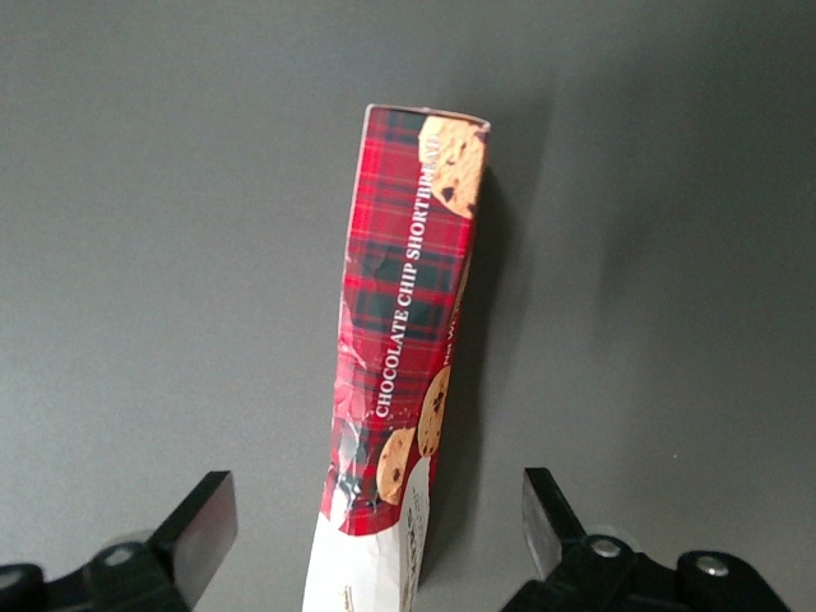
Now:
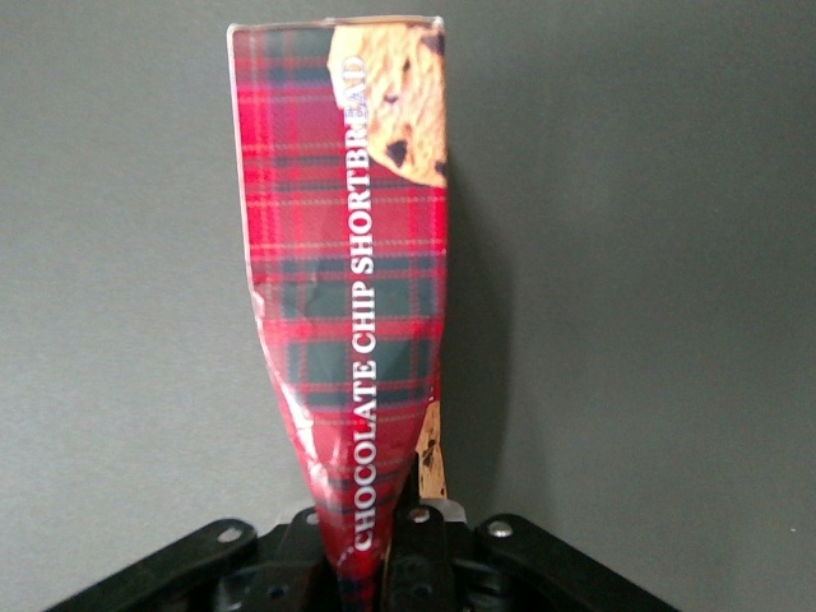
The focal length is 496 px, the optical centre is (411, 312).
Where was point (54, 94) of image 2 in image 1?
[124, 128]
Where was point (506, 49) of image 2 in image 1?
[448, 89]
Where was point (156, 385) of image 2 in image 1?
[194, 338]
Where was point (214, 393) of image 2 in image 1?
[235, 344]
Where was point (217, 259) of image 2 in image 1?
[237, 246]
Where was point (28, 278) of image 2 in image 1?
[105, 259]
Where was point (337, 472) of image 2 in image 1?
moved
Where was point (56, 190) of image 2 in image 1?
[125, 196]
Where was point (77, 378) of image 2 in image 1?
[138, 331]
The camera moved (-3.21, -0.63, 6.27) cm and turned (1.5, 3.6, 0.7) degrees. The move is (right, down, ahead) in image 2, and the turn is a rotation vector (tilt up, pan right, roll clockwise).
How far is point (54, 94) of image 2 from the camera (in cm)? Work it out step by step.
Same point in image 1: (124, 128)
Lens distortion: small
Without the rotation = (124, 128) rotated by (-1.5, -3.6, -0.7) degrees = (82, 139)
Parallax in y = 139 - 94 = 45 px
Pixels from centre = 139 - 312 = -173 px
Depth = (focal length * move down - pixels from centre * move ahead) / parallax = (496 * (-0.63) - (-173) * 6.27) / 45 = (-312.48 - (-1084.71)) / 45 = 772.23 / 45 = 17.2 cm
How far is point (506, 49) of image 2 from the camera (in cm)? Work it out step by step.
Same point in image 1: (448, 89)
Lens distortion: small
Without the rotation = (448, 89) rotated by (-1.5, -3.6, -0.7) degrees = (414, 105)
Parallax in x = 414 - 506 = -92 px
Pixels from centre = 414 - 411 = 3 px
Depth = (focal length * move right - pixels from centre * move ahead) / parallax = (496 * (-3.21) - 3 * 6.27) / (-92) = (-1592.16 - 18.81) / (-92) = -1610.97 / (-92) = 17.5 cm
